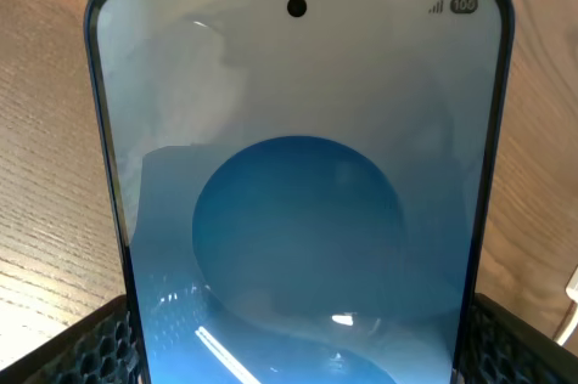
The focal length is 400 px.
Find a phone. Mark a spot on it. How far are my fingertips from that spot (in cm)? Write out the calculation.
Where the fingertips would meet: at (288, 320), depth ≈ 9.5 cm
Phone: at (298, 90), depth ≈ 7.5 cm
Ahead = object depth − fingertip depth = 7.5 − 9.5 = -2.0 cm
Right of the fingertips ≈ 0.2 cm
Down from the fingertips ≈ -5.1 cm
Total distance = √(ahead² + right² + down²) = √((-2.0)² + 0.2² + (-5.1)²) = 5.5 cm
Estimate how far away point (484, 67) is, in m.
0.073
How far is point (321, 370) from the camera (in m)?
0.092
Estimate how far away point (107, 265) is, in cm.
24.0
